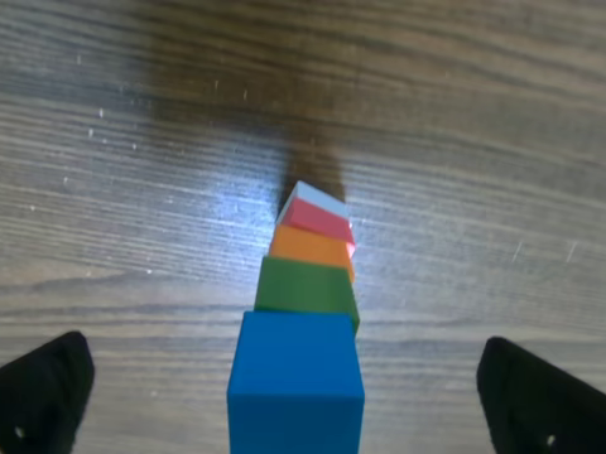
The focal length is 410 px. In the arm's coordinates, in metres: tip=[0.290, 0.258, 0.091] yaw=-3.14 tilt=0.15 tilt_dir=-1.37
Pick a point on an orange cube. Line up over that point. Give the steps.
Orange cube: pixel (311, 246)
Going straight down, the gripper lands at: (283, 358)
Offset right in the image: about 0.007 m
Offset up in the image: about 0.012 m
Image right, in the arm's axes = (cos(yaw), sin(yaw)) = (cos(-3.14), sin(-3.14)) = (-1.000, -0.002)
Image up, in the arm's axes = (-sin(yaw), cos(yaw)) = (0.002, -1.000)
Move = offset right * image right + offset up * image up = 0.007 * (-1.000, -0.002) + 0.012 * (0.002, -1.000) = (-0.007, -0.012) m
New position = tip + move = (0.290, 0.258) + (-0.007, -0.012) = (0.283, 0.246) m
Length of the move = sqrt((-0.007)^2 + (-0.012)^2) = 0.014 m
Lined up already (within 0.02 m)? 0.014 < 0.02, so yes
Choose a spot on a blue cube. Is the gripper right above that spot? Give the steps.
Blue cube: pixel (294, 377)
Going straight down, the gripper lands at: (283, 358)
Offset right in the image: about 0.003 m
Offset up in the image: about 0.004 m
Image right, in the arm's axes = (cos(yaw), sin(yaw)) = (cos(-3.14), sin(-3.14)) = (-1.000, -0.002)
Image up, in the arm's axes = (-sin(yaw), cos(yaw)) = (0.002, -1.000)
Move = offset right * image right + offset up * image up = 0.003 * (-1.000, -0.002) + 0.004 * (0.002, -1.000) = (-0.003, -0.004) m
New position = tip + move = (0.290, 0.258) + (-0.003, -0.004) = (0.287, 0.254) m
Length of the move = sqrt((-0.003)^2 + (-0.004)^2) = 0.005 m
Lined up (within 0.02 m)? 0.005 < 0.02, so yes
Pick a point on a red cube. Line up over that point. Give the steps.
Red cube: pixel (320, 217)
Going straight down, the gripper lands at: (283, 358)
Offset right in the image: about 0.011 m
Offset up in the image: about 0.013 m
Image right, in the arm's axes = (cos(yaw), sin(yaw)) = (cos(-3.14), sin(-3.14)) = (-1.000, -0.002)
Image up, in the arm's axes = (-sin(yaw), cos(yaw)) = (0.002, -1.000)
Move = offset right * image right + offset up * image up = 0.011 * (-1.000, -0.002) + 0.013 * (0.002, -1.000) = (-0.011, -0.013) m
New position = tip + move = (0.290, 0.258) + (-0.011, -0.013) = (0.279, 0.245) m
Length of the move = sqrt((-0.011)^2 + (-0.013)^2) = 0.017 m
Lined up already (within 0.02 m)? 0.017 < 0.02, so yes
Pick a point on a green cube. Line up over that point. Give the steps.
Green cube: pixel (307, 284)
Going straight down, the gripper lands at: (283, 358)
Offset right in the image: about 0.006 m
Offset up in the image: about 0.009 m
Image right, in the arm's axes = (cos(yaw), sin(yaw)) = (cos(-3.14), sin(-3.14)) = (-1.000, -0.002)
Image up, in the arm's axes = (-sin(yaw), cos(yaw)) = (0.002, -1.000)
Move = offset right * image right + offset up * image up = 0.006 * (-1.000, -0.002) + 0.009 * (0.002, -1.000) = (-0.006, -0.009) m
New position = tip + move = (0.290, 0.258) + (-0.006, -0.009) = (0.284, 0.249) m
Length of the move = sqrt((-0.006)^2 + (-0.009)^2) = 0.011 m
Lined up already (within 0.02 m)? 0.011 < 0.02, so yes
